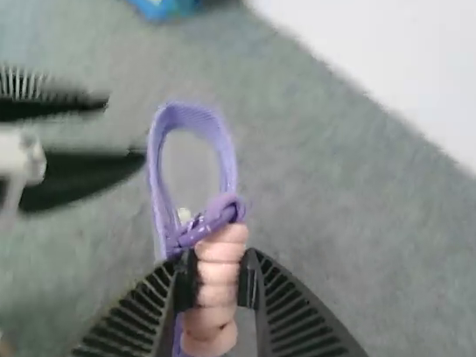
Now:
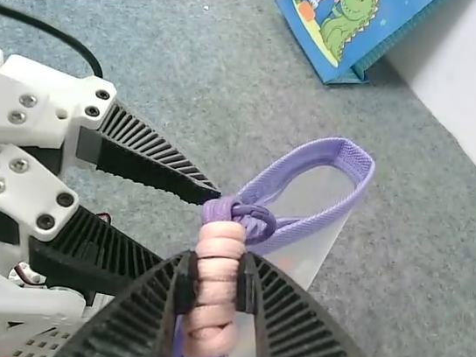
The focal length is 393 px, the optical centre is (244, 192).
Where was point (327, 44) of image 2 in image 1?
out of view
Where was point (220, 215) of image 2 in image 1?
moved
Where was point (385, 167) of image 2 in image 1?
[242, 92]
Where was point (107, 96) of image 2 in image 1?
moved
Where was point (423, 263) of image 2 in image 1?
[298, 174]
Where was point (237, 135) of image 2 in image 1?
hidden
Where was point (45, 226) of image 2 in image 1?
moved
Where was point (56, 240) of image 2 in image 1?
moved
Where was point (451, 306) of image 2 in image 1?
[331, 204]
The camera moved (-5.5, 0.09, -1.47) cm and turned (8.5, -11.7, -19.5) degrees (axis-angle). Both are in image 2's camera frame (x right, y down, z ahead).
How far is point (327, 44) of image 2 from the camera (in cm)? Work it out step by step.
In image 1: out of view, so can't triangulate
Depth by eye ≈ 57.5 cm
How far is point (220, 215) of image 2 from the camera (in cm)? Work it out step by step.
In image 1: it moved, so can't triangulate
Depth by eye ≈ 16.5 cm
